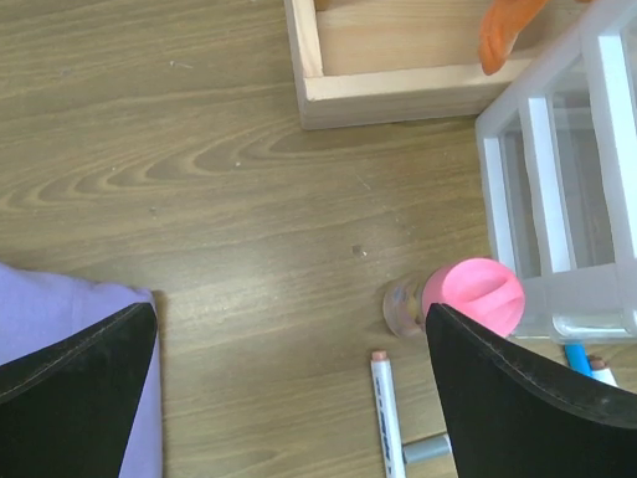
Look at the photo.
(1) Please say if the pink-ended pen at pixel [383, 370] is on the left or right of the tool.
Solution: Right
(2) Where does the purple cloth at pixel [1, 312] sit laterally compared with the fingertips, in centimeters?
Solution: Left: 17.9 centimeters
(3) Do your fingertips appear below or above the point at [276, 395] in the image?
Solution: Above
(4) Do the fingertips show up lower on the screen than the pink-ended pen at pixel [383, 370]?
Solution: No
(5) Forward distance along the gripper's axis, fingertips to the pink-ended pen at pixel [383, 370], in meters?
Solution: 0.071 meters
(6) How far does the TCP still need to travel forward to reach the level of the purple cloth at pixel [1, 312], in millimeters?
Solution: 77 millimeters
